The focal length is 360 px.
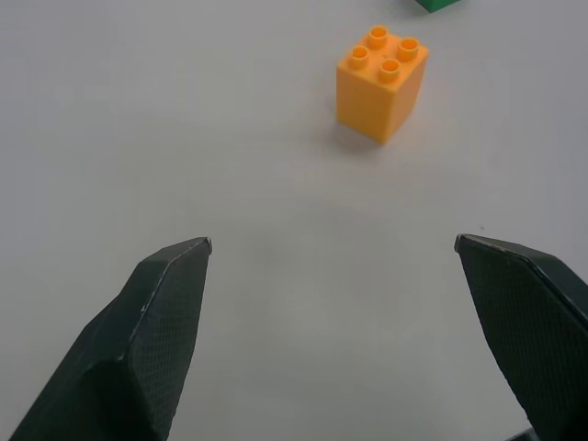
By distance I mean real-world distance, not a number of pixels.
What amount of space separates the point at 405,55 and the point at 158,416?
16.3 cm

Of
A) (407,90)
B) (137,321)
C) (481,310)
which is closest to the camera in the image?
(137,321)

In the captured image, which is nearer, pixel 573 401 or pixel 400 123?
pixel 573 401

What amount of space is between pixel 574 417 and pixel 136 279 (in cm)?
8.2

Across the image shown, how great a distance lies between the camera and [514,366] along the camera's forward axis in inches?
2.91

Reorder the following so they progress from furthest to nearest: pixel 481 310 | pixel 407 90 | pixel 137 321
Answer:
pixel 407 90 → pixel 481 310 → pixel 137 321

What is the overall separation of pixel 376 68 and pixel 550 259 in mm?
120

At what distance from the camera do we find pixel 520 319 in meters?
0.072

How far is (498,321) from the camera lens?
8.0 cm

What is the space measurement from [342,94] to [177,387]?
0.485 feet

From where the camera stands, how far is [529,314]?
70mm

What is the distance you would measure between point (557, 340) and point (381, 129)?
0.129 m

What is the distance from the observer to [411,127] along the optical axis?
183mm

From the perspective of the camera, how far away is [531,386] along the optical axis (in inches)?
2.70

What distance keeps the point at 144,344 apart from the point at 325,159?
0.138 meters

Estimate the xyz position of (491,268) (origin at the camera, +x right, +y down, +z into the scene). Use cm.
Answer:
(4.5, 1.1, 8.3)

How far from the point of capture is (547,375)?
65 millimetres

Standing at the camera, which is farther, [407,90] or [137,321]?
[407,90]

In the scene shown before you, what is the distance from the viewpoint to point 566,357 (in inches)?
2.39

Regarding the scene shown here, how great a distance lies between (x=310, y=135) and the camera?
0.620ft

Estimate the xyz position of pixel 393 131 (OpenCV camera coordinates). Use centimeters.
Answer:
(4.9, -4.5, 18.0)

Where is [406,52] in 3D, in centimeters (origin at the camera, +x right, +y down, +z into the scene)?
(4.9, -7.5, 15.8)

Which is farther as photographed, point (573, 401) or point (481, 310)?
point (481, 310)
